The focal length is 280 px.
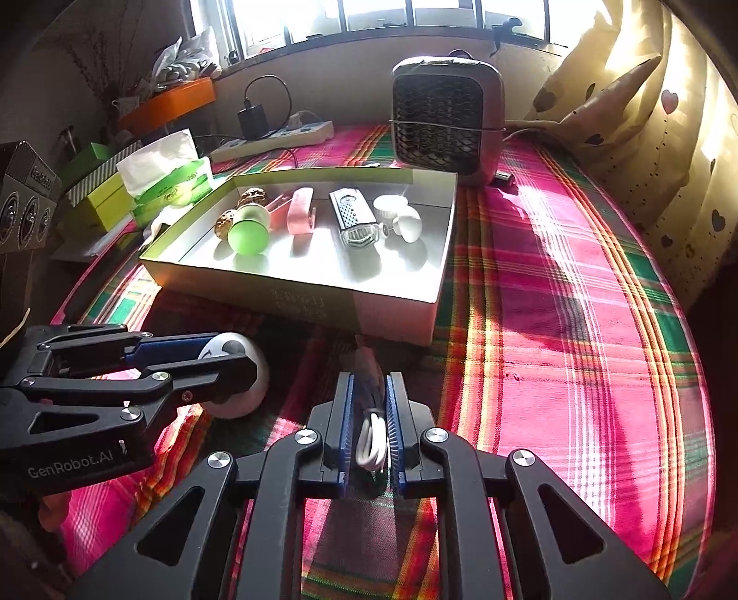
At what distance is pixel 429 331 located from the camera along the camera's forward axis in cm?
13.4

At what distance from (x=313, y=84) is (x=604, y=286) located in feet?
2.089

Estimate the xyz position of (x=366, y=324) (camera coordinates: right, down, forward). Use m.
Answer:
(0.000, 0.008, 0.146)

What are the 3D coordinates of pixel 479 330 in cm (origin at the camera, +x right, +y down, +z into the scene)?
(6.3, 1.2, 14.9)

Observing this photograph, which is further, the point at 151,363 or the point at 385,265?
the point at 385,265

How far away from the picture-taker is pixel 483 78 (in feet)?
0.535

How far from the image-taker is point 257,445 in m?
0.121

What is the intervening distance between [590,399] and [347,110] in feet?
2.086

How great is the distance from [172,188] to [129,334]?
0.312 metres

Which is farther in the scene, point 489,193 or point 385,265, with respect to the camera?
point 489,193

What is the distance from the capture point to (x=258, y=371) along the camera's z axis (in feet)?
0.424

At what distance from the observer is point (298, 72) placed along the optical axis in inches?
17.72

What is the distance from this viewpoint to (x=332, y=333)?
0.159 m

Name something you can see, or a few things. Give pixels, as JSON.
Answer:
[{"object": "coiled white cable", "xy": [370, 438]}]

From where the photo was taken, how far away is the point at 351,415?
0.310 ft

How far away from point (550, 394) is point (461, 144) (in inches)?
8.58

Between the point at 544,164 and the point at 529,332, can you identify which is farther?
the point at 544,164

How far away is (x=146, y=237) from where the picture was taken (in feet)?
0.933
